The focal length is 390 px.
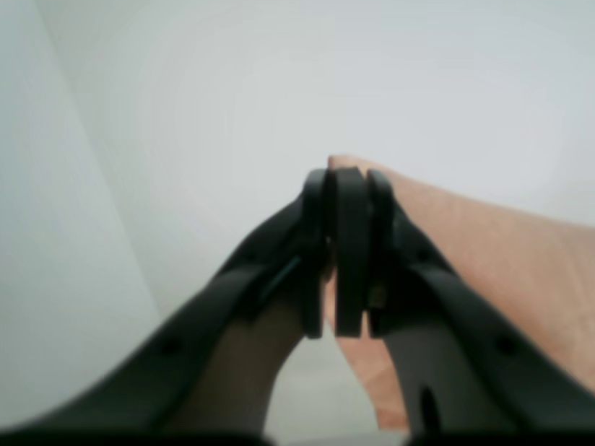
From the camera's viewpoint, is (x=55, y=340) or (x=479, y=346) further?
(x=55, y=340)

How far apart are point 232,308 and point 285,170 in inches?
25.34

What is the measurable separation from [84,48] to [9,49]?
0.101 m

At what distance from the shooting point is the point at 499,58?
0.571m

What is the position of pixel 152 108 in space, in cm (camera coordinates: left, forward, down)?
(24.9, 71.6, -20.0)

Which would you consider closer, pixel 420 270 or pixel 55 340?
pixel 420 270

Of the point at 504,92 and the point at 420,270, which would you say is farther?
the point at 504,92

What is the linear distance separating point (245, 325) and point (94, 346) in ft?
2.436

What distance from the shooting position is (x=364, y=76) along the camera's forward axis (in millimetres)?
623

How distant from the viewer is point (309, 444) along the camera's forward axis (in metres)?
0.753

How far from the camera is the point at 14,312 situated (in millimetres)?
609

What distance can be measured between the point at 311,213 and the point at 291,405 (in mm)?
846

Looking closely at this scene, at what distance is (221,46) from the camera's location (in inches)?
25.73

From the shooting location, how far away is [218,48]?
2.154 feet

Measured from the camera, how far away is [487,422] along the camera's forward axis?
5.4 centimetres

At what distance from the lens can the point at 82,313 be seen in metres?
0.702

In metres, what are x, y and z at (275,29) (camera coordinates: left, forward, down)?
(0.033, 0.627, -0.309)
